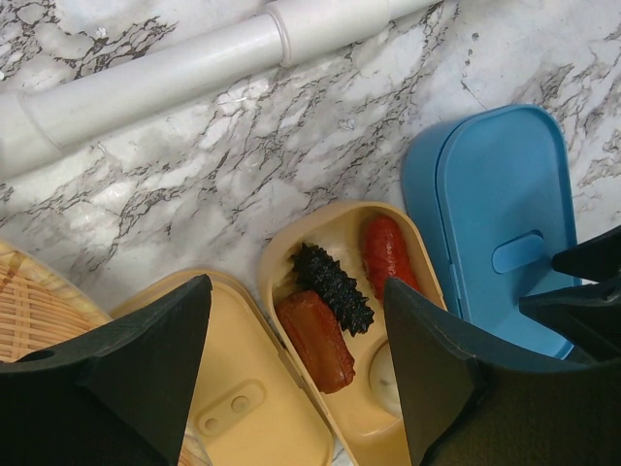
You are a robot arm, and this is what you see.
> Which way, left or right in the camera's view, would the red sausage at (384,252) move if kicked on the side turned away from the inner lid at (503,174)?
right
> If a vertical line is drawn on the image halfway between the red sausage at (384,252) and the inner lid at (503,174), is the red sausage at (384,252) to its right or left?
left
